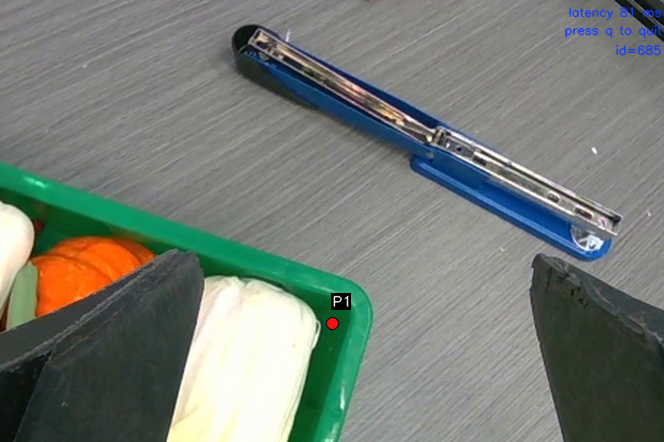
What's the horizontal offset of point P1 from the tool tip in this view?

1.9 centimeters left

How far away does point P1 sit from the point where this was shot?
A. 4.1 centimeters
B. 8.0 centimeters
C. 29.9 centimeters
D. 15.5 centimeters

C

